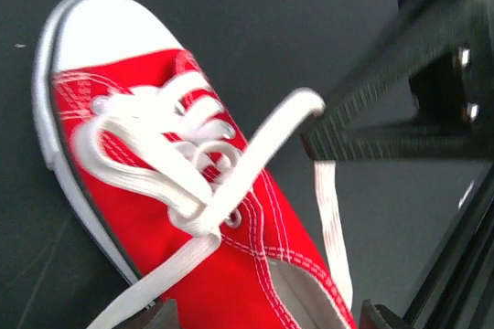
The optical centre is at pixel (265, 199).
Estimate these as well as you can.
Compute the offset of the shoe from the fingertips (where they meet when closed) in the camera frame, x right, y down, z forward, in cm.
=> (-3.6, -4.5, 1.3)
